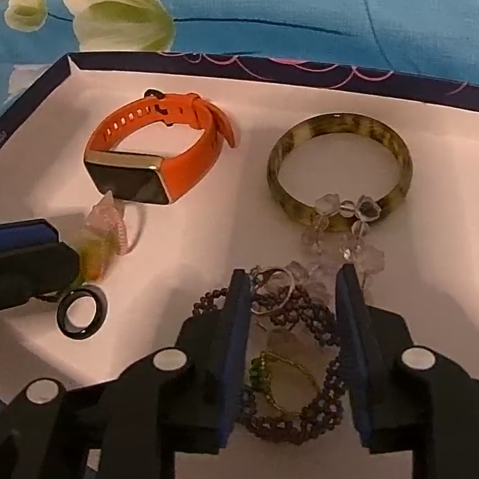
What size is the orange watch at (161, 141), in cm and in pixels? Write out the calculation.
Actual size ≈ 6.6 cm
Opposite edges: (102, 194), (207, 101)
Apparent size = √((207 - 102)² + (194 - 101)²) = 140 px
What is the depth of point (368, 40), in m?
0.228
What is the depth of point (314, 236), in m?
0.154
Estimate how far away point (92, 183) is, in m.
0.195
